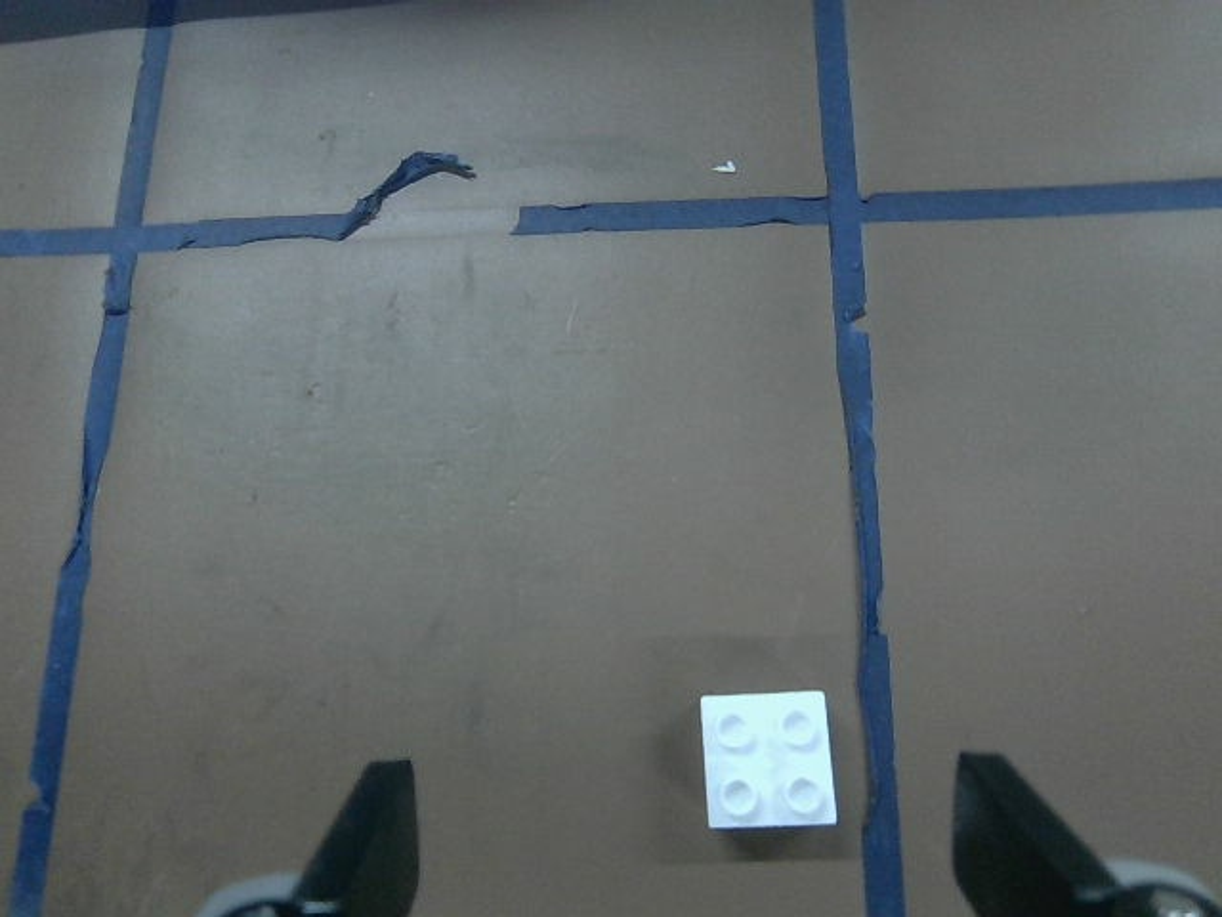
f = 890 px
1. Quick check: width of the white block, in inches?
1.2 in wide.
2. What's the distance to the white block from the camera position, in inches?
Its depth is about 8.8 in.
